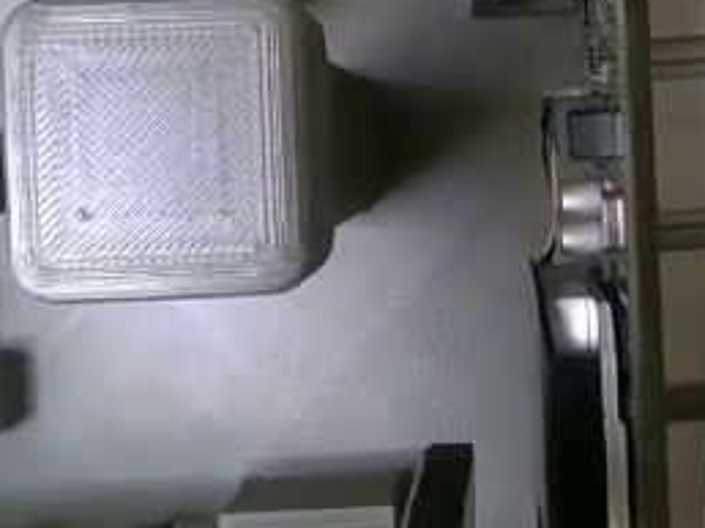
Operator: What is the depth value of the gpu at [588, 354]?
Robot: 164 millimeters
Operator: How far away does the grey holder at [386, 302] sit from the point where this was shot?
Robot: 242 millimeters
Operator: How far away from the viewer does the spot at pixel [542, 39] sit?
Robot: 232 millimeters
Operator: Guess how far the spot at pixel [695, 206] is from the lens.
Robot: 237 millimeters
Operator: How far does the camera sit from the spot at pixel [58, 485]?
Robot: 254 millimeters
